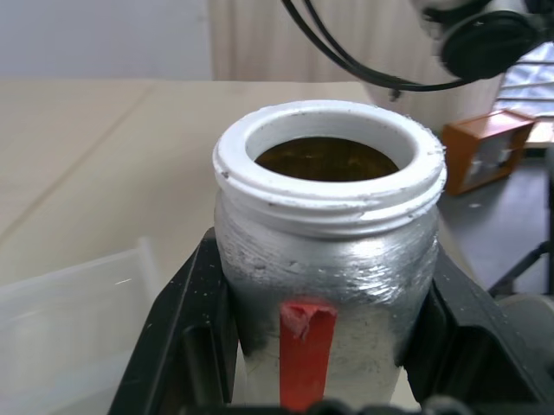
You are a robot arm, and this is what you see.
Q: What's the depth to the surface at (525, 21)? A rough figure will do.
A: Roughly 0.23 m.
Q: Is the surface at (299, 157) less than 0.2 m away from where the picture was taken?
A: Yes.
